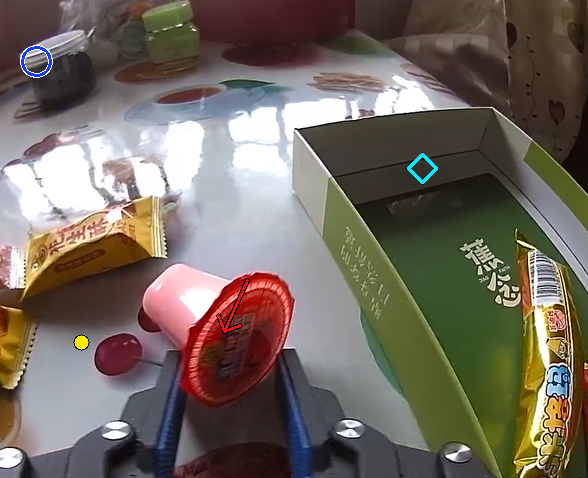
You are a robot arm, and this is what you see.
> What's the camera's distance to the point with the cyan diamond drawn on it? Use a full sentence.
As far as I can tell, the point with the cyan diamond drawn on it is 20.7 centimeters from the camera.
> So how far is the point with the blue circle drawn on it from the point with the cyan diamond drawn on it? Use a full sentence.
Going straight from the point with the blue circle drawn on it to the point with the cyan diamond drawn on it covers 33.6 centimeters.
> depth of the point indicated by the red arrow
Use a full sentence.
The point indicated by the red arrow is at a depth of 8.7 centimeters.
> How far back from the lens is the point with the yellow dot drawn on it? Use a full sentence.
From where the picture was taken, the point with the yellow dot drawn on it is about 12.7 centimeters away.
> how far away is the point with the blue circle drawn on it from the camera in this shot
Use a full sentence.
Looking through the camera, the point with the blue circle drawn on it is about 24.4 centimeters away.
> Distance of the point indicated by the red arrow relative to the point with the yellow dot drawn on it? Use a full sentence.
The estimated distance from the point indicated by the red arrow to the point with the yellow dot drawn on it is 8.3 centimeters.
